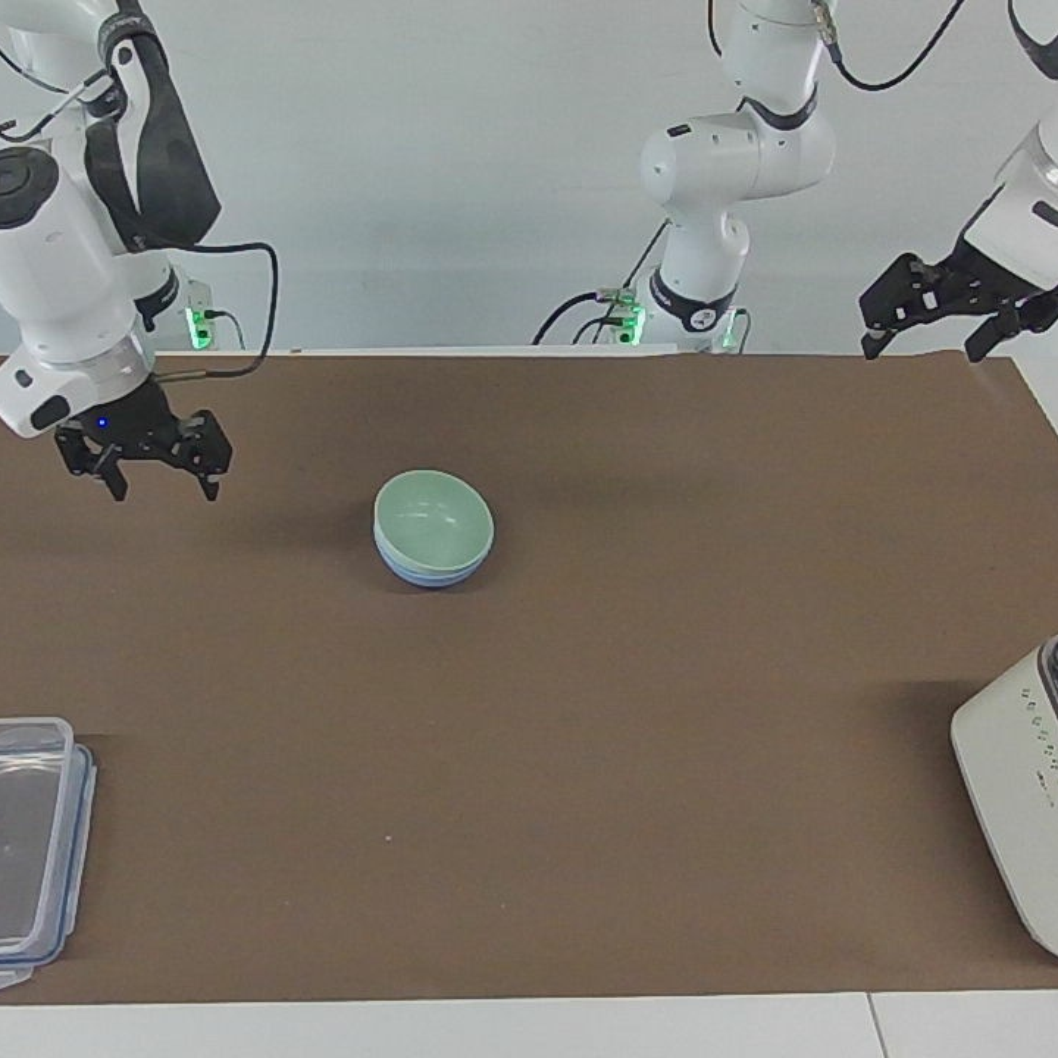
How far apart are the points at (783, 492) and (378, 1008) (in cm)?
74.9
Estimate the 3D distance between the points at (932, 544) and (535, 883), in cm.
63.7
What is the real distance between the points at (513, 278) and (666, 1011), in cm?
150.4
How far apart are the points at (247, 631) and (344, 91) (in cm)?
106.6
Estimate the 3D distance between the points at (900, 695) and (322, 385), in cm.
78.1
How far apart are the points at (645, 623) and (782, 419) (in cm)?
37.9
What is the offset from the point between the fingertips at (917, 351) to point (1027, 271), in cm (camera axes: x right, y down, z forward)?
-4.0, -1.2, -19.6
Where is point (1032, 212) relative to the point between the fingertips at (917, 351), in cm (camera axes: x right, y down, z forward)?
-3.9, -4.8, -19.9
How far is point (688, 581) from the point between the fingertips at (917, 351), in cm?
36.8
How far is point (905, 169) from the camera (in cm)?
175.2
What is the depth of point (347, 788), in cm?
89.2
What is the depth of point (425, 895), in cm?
83.7
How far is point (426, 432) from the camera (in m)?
1.167
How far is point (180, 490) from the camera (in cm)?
110.6
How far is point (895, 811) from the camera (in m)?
0.887
